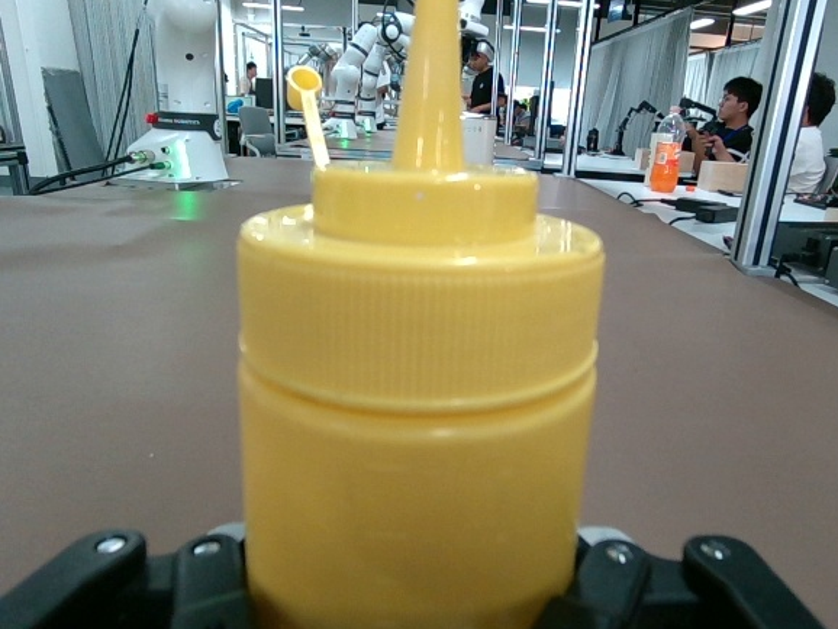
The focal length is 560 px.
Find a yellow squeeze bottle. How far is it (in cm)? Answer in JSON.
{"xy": [421, 360], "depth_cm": 7.4}
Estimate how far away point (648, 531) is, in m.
0.261
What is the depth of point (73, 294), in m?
0.520
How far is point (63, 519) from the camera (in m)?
0.249
